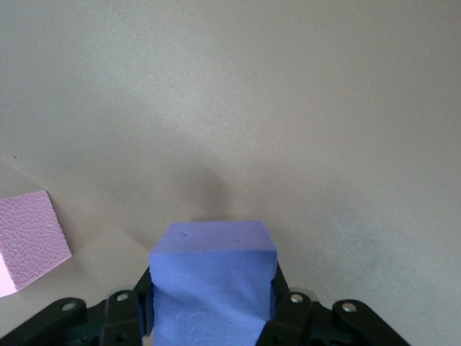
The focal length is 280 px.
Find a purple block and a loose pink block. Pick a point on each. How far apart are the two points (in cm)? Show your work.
Purple block: pixel (212, 277), depth ≈ 13.2 cm
Loose pink block: pixel (25, 241), depth ≈ 19.5 cm
Offset across the image ≈ 13.7 cm
Depth offset = 19.5 - 13.2 = 6.3 cm
Straight-line distance = sqrt(offset across the image^2 + depth offset^2) = sqrt(13.7^2 + 6.3^2) = 15.1 cm
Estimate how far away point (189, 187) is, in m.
0.23
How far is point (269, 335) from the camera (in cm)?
8.5
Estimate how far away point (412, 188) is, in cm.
22.3
